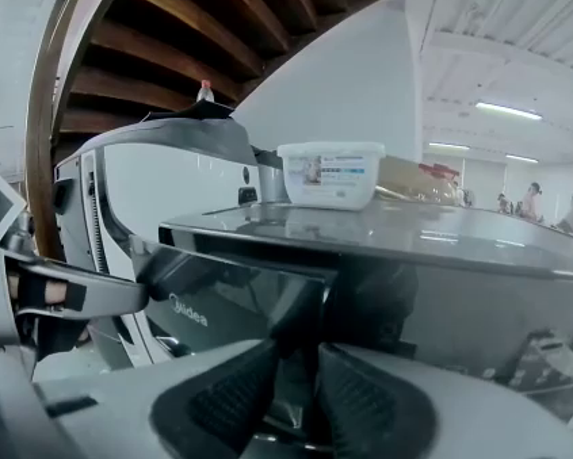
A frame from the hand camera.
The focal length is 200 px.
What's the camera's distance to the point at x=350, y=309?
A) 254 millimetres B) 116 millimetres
B) 116 millimetres
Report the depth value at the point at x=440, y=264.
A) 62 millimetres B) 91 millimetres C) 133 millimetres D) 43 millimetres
B) 91 millimetres
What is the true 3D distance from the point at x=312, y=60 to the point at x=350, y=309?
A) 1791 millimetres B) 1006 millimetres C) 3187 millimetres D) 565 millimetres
A) 1791 millimetres
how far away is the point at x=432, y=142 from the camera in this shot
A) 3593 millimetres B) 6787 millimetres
A) 3593 millimetres
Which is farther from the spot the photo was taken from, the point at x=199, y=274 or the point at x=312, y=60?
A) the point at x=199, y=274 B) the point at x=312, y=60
B) the point at x=312, y=60
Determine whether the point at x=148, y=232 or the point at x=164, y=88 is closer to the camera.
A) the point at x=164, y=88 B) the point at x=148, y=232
B) the point at x=148, y=232
